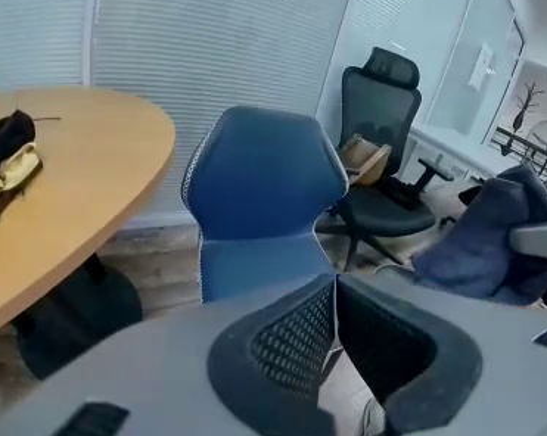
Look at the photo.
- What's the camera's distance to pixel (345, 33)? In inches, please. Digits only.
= 31.1
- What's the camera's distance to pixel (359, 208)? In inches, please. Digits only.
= 34.7
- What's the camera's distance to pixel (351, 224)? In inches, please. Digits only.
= 33.8
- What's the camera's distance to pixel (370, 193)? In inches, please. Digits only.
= 39.3
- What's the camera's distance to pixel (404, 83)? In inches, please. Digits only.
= 35.1
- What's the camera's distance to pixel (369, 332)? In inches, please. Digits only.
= 3.4
